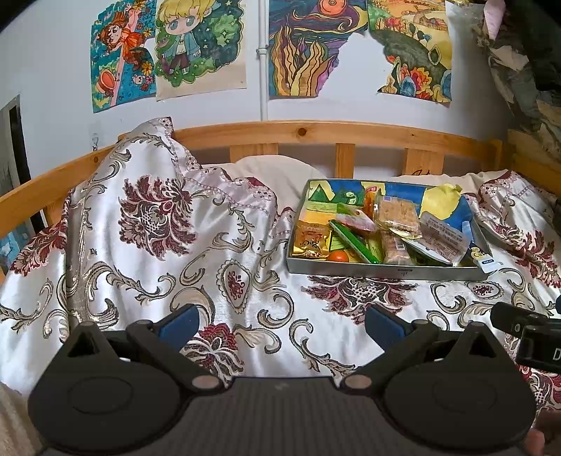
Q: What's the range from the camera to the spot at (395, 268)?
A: ~36 centimeters
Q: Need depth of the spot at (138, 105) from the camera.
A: ~58 centimeters
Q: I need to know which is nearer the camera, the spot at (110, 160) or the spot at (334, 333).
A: the spot at (334, 333)
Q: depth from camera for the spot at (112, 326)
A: ~19 centimeters
